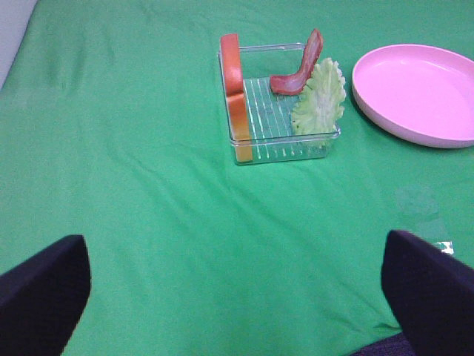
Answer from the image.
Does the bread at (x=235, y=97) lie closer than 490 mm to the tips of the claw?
yes

